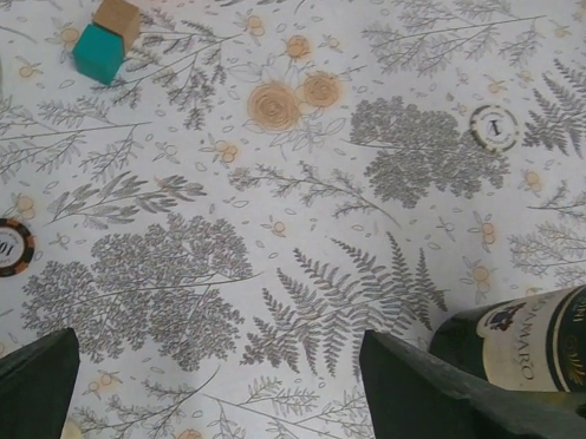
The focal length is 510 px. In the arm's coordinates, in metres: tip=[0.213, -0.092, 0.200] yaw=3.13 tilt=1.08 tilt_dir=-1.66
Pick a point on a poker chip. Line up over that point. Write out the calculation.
Poker chip: at (2, 238)
Where the gripper would land: (181, 364)
Gap right in the image: about -0.118 m
Gap up in the image: about 0.081 m
Image right, in the arm's axes = (cos(yaw), sin(yaw)) = (cos(3.13), sin(3.13)) = (-1.000, 0.012)
Image up, in the arm's axes = (-sin(yaw), cos(yaw)) = (-0.012, -1.000)
Move = gap right * image right + gap up * image up = -0.118 * (-1.000, 0.012) + 0.081 * (-0.012, -1.000) = (0.117, -0.082) m
Target = tip + move = (0.213, -0.092) + (0.117, -0.082) = (0.330, -0.174) m
Distance to move = sqrt(0.117^2 + (-0.082)^2) = 0.143 m
Lined up already (within 0.02 m)? 0.143 >= 0.02, so no
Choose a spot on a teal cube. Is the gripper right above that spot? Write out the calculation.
Teal cube: at (99, 56)
Where the gripper would land: (181, 364)
Gap right in the image: about -0.060 m
Gap up in the image: about 0.203 m
Image right, in the arm's axes = (cos(yaw), sin(yaw)) = (cos(3.13), sin(3.13)) = (-1.000, 0.012)
Image up, in the arm's axes = (-sin(yaw), cos(yaw)) = (-0.012, -1.000)
Move = gap right * image right + gap up * image up = -0.060 * (-1.000, 0.012) + 0.203 * (-0.012, -1.000) = (0.058, -0.204) m
Target = tip + move = (0.213, -0.092) + (0.058, -0.204) = (0.271, -0.296) m
Distance to move = sqrt(0.058^2 + (-0.204)^2) = 0.212 m
Lined up (within 0.02 m)? 0.212 >= 0.02, so no
